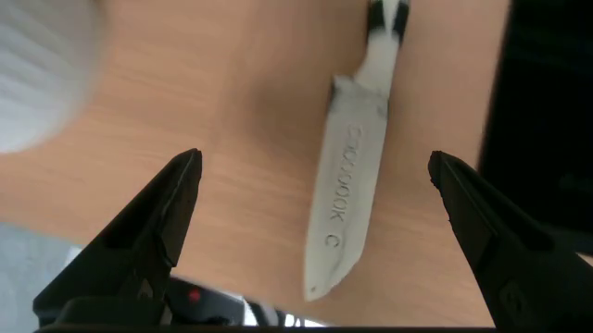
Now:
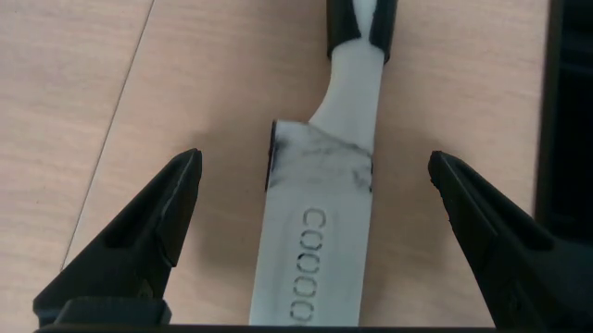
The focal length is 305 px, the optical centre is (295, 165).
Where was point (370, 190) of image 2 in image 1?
[386, 118]
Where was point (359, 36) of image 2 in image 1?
[384, 31]
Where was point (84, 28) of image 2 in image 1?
[218, 18]
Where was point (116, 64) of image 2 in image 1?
[236, 41]
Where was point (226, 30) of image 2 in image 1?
[303, 23]
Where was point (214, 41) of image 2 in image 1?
[295, 30]
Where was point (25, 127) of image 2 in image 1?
[183, 76]
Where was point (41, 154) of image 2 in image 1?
[192, 92]
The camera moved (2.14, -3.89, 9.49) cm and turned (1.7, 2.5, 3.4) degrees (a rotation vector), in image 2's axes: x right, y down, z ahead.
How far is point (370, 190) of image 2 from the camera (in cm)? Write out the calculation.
In image 1: (386, 118)
Lens distortion: small
With the camera's turn undone = (386, 118) rotated by (-1.7, -2.5, -3.4) degrees = (369, 123)
Disparity in y = 123 - 190 = -67 px
Pixels from centre = 123 - 165 = -42 px
Depth = (focal length * move down - pixels from centre * move ahead) / disparity = (305 * (-3.89) - (-42) * 9.49) / (-67) = (-1186.45 - (-398.58)) / (-67) = -787.87 / (-67) = 11.8 cm
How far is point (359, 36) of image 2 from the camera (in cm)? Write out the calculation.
In image 1: (384, 31)
Lens distortion: small
With the camera's turn undone = (384, 31) rotated by (-1.7, -2.5, -3.4) degrees = (361, 39)
Disparity in y = 39 - 36 = 3 px, too small to triangulate
Depth: about 12.7 cm
